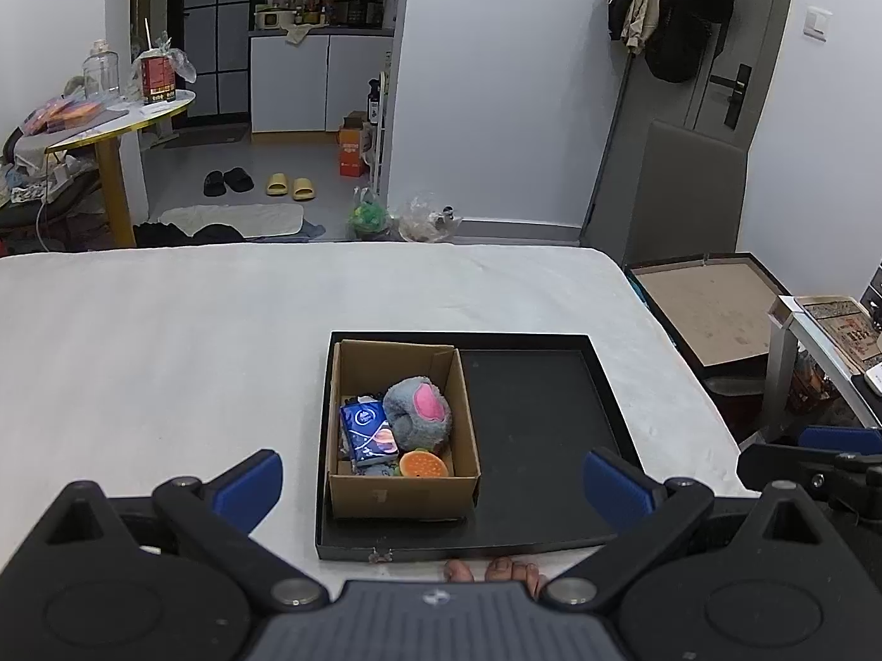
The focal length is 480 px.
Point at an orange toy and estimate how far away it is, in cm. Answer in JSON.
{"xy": [422, 465], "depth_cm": 47.0}
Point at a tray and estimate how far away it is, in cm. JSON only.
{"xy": [541, 439], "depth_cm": 56.6}
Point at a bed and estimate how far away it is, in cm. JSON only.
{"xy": [123, 350], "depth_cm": 59.8}
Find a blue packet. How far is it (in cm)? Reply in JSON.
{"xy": [370, 429], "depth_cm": 48.3}
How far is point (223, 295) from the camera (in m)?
0.723
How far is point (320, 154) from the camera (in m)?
2.346
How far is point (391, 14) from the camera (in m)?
2.220
